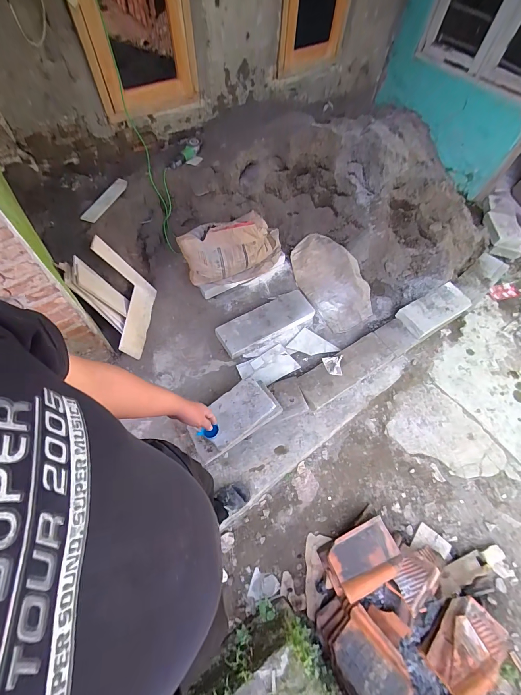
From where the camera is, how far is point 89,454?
0.235m

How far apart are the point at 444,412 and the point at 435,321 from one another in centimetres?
52.3

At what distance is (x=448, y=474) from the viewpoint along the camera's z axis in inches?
58.68

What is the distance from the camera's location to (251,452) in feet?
4.847

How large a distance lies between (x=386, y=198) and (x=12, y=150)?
217.3 centimetres

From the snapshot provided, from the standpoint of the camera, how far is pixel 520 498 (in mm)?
1432

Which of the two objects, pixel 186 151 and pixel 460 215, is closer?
pixel 186 151

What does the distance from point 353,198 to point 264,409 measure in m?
1.724

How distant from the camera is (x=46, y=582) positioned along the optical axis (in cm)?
18.2

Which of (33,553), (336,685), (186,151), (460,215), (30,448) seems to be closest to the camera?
(33,553)

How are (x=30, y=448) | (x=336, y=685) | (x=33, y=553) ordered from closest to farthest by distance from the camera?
(x=33, y=553), (x=30, y=448), (x=336, y=685)

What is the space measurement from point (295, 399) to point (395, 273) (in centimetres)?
116.6

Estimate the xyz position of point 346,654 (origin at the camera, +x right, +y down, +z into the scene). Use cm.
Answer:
(31.8, 113.0, 107.9)

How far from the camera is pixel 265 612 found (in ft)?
3.777

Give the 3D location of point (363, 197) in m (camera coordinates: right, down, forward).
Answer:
(0.747, -1.090, 2.126)

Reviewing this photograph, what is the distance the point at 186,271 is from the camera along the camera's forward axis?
1883 millimetres

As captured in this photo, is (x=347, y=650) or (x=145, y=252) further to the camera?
(x=145, y=252)

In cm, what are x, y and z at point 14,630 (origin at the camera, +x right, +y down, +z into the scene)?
(-13.6, 15.7, 16.2)

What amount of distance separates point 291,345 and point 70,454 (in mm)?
1566

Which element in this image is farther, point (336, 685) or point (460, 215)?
point (460, 215)

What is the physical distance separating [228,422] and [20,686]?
1189 millimetres

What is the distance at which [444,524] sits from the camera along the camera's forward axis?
1.392m

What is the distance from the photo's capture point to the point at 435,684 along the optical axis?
1107 millimetres
